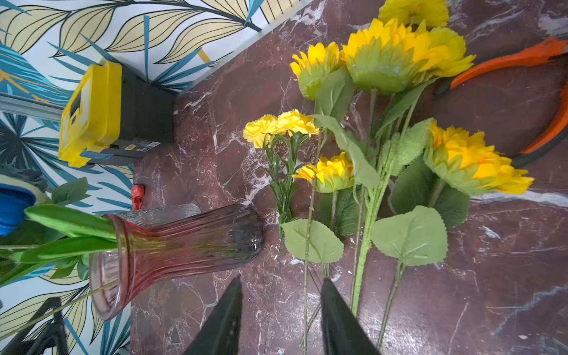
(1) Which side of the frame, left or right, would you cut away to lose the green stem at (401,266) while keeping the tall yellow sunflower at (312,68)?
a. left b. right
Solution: b. right
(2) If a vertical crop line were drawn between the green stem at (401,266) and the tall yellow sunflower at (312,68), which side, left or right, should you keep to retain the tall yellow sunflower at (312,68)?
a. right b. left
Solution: b. left
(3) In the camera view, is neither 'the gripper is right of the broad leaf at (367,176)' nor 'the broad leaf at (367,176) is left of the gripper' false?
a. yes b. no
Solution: b. no
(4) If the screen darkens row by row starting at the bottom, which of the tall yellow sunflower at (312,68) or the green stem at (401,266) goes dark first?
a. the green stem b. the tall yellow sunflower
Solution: a. the green stem
